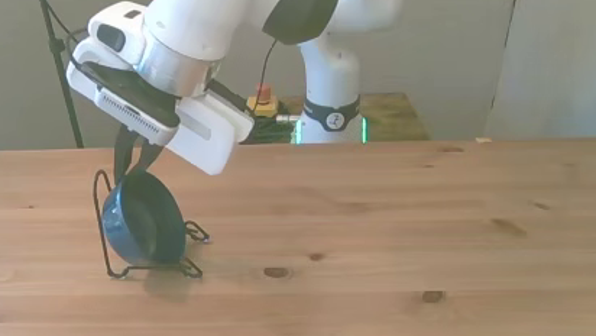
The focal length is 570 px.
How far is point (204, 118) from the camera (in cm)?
57.7
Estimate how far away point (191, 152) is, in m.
0.61
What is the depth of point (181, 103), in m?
0.58
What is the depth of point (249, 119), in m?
0.58
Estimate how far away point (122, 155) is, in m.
0.65
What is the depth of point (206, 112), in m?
0.57
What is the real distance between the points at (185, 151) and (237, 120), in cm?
6.9
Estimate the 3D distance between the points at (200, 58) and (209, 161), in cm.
12.0
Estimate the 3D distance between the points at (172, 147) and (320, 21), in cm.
20.2
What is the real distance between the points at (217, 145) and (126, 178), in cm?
14.1
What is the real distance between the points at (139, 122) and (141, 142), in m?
0.03
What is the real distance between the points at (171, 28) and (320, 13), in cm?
15.5
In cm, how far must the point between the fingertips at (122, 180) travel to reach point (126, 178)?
2.1
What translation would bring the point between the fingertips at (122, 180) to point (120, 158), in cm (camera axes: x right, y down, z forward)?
0.6, -2.5, -3.3
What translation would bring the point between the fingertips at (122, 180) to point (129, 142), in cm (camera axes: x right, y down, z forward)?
1.9, -4.2, -5.0
